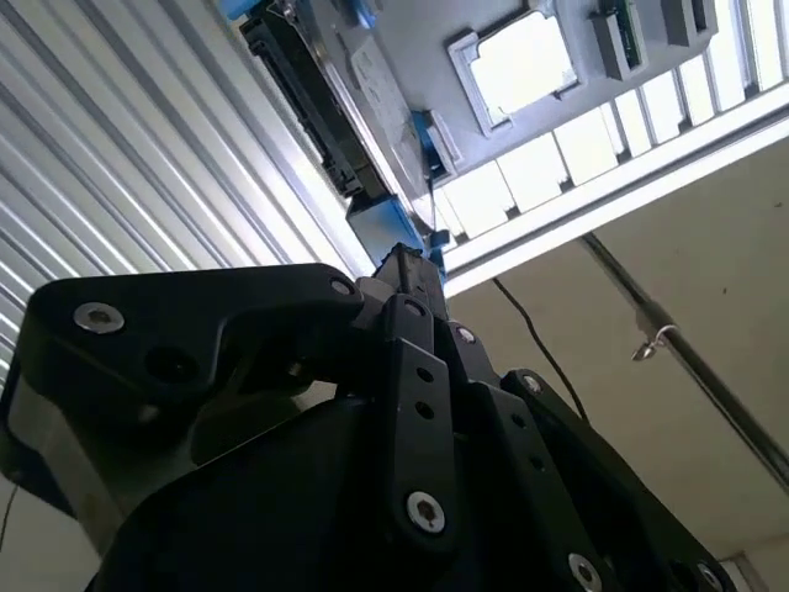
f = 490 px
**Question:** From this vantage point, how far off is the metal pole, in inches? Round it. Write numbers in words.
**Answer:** Thirteen inches

